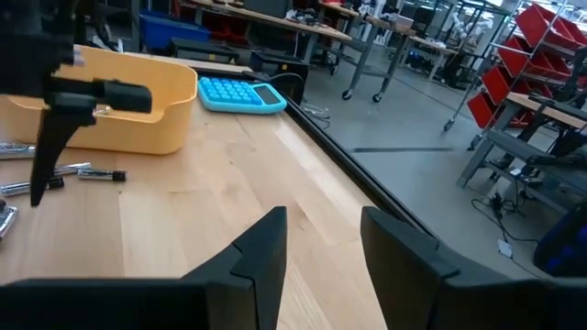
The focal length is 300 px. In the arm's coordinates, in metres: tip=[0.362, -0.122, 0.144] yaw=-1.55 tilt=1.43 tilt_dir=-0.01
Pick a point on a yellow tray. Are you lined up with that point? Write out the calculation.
Yellow tray: pixel (129, 132)
Going straight down, the gripper lands: below the image
Offset right in the image ≈ -0.185 m
Offset up in the image ≈ 0.234 m
Image right, in the arm's axes = (cos(yaw), sin(yaw)) = (cos(-1.55), sin(-1.55)) = (0.021, -1.000)
Image up, in the arm's axes = (-sin(yaw), cos(yaw)) = (1.000, 0.021)
Move = offset right × image right + offset up × image up = -0.185 × (0.021, -1.000) + 0.234 × (1.000, 0.021) = (0.230, 0.190) m
Goal = tip + move = (0.362, -0.122) + (0.230, 0.190) = (0.592, 0.068) m
Length of the move = √(0.230² + 0.190²) = 0.298 m
Lined up (within 0.02 m)? 0.298 ≥ 0.02, so no
